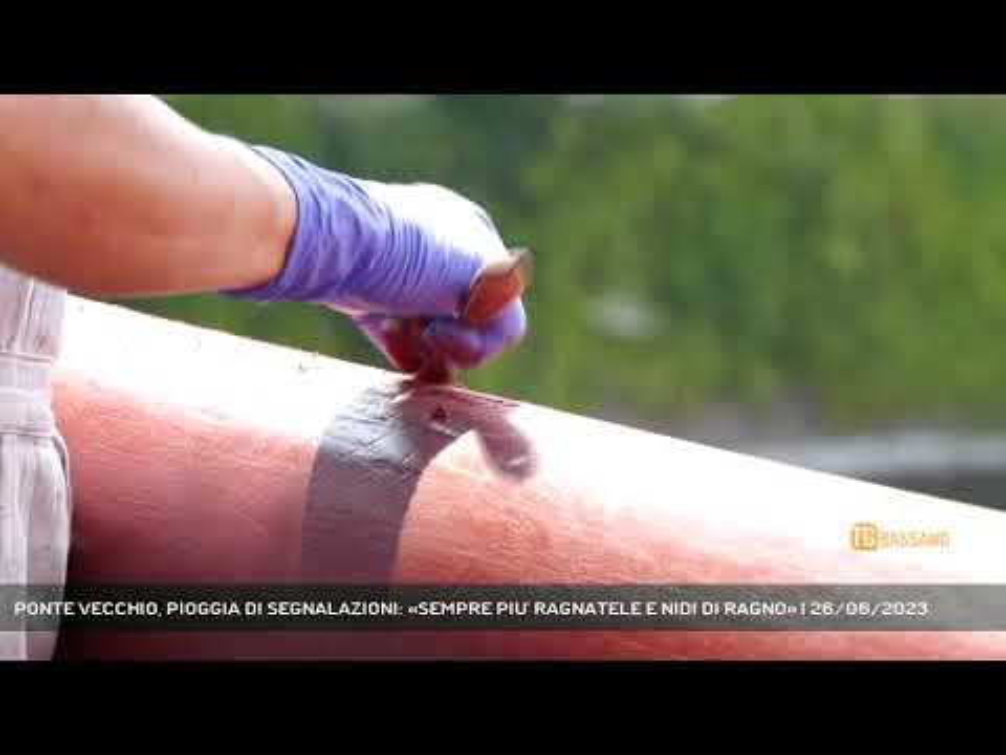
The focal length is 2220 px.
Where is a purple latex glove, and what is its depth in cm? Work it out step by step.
Pixel: (390, 261)
Edge pixels: (252, 147), (525, 330)
Size in the image = sqrt((525 - 252)^2 + (330 - 147)^2) = 329 px
Real size ≈ 18.0 cm
Depth = focal length * real size / size in the image = 2220 * 18.0 / 329 = 121.5 cm
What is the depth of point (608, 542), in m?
1.074
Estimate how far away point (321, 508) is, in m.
1.112
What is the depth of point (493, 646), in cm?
106.5
